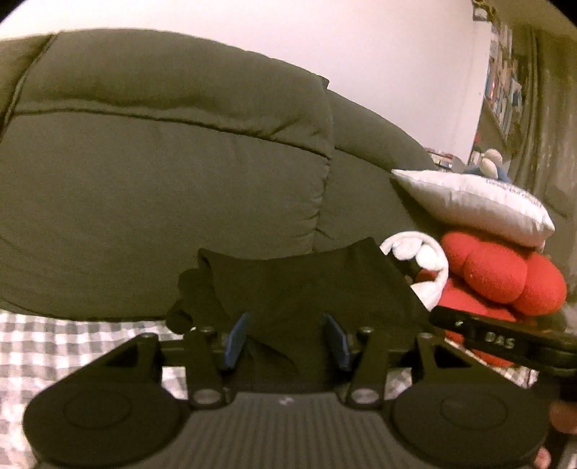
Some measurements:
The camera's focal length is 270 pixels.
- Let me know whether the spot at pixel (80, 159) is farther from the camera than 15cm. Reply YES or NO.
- YES
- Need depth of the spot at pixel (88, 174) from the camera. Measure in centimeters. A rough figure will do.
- I'd say 26cm.
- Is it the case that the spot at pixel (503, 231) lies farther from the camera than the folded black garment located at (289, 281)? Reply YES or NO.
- YES
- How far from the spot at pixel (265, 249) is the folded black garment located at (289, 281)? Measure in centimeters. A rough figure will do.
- Just about 16cm.
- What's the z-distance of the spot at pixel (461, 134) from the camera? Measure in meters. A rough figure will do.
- 0.99m.
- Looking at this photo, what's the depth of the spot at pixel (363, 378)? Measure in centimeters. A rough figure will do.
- Depth: 7cm.
